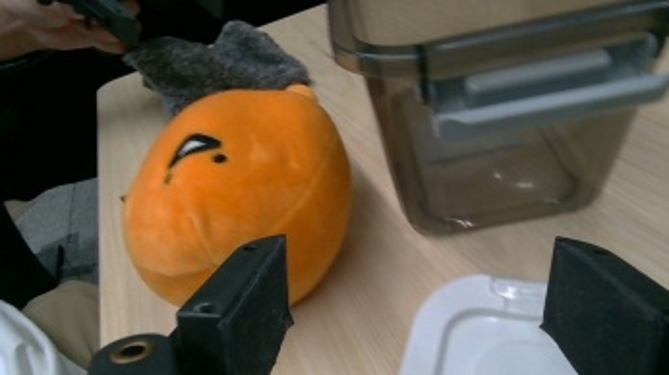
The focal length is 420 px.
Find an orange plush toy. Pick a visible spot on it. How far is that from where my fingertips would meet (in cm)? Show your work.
Where the fingertips would meet: pixel (410, 256), depth ~ 11.2 cm
Orange plush toy: pixel (244, 178), depth ~ 18.4 cm
Forward = object depth - fingertip depth = 18.4 - 11.2 = 7.2 cm
Right of the fingertips ~ -6.7 cm
Down from the fingertips ~ -3.0 cm
Straight-line distance = sqrt(forward**2 + right**2 + down**2) = sqrt(7.2**2 + (-6.7)**2 + (-3.0)**2) = 10.3 cm
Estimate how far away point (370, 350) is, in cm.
22.1
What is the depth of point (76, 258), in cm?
135.3
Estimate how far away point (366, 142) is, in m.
0.35
